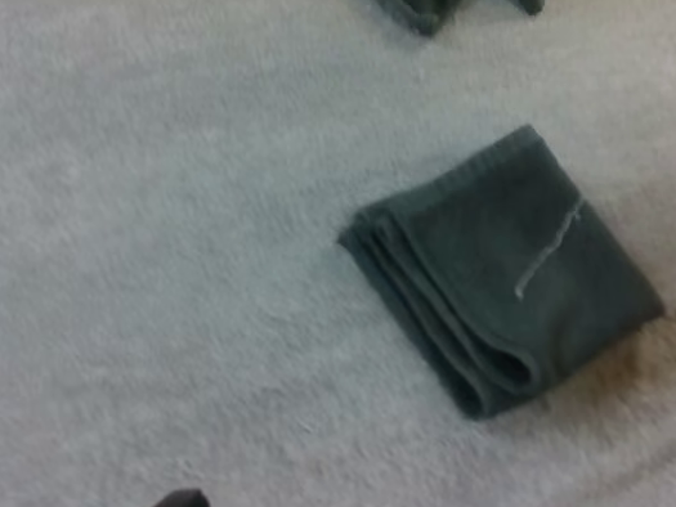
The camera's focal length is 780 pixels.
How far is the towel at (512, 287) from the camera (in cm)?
42.8
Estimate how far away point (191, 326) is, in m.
0.36
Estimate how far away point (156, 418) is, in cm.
33.0
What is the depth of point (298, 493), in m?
0.33
